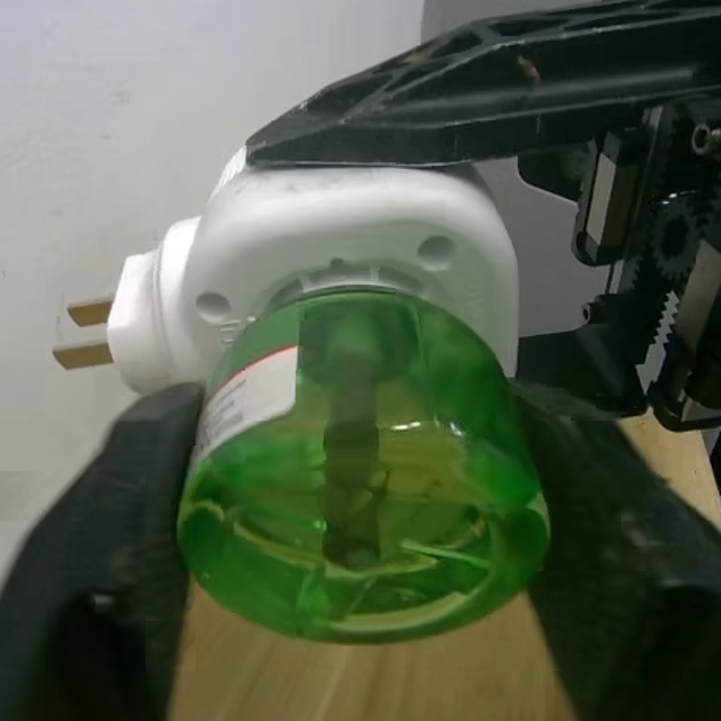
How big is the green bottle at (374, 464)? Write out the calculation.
Real size: about 4.2 cm
Opposite edges: (179, 526), (517, 419)
Size in pixels = sqrt((517 - 179)^2 + (526 - 419)^2) = 355 px
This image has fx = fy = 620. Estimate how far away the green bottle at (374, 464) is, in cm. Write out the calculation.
Distance from the camera = focal length * real size / size in pixels = 620 * 4.2 / 355 = 7.3 cm
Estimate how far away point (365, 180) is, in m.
0.087
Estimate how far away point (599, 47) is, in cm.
8.5
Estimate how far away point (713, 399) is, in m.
0.105
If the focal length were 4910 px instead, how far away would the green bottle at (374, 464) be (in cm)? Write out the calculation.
Distance from the camera = focal length * real size / size in pixels = 4910 * 4.2 / 355 = 58.1 cm
